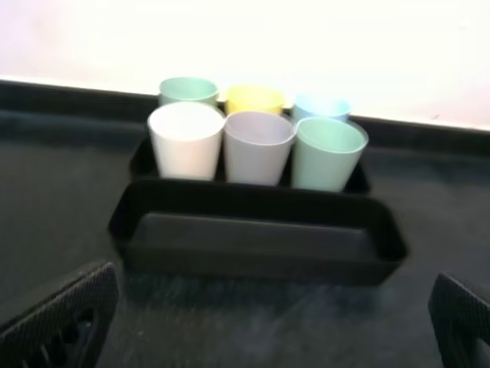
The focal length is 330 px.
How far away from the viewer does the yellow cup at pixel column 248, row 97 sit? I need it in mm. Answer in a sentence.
The range from the camera to the yellow cup at pixel column 248, row 97 is 437 mm.
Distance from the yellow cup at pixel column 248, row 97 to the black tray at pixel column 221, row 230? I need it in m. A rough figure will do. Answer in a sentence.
The direct distance between the black tray at pixel column 221, row 230 and the yellow cup at pixel column 248, row 97 works out to 0.19 m.
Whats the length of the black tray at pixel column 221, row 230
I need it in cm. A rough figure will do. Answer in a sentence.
Physically, the black tray at pixel column 221, row 230 is about 26 cm in length.
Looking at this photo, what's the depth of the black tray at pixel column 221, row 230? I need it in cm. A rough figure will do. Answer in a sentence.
The z-distance from the camera to the black tray at pixel column 221, row 230 is 34 cm.
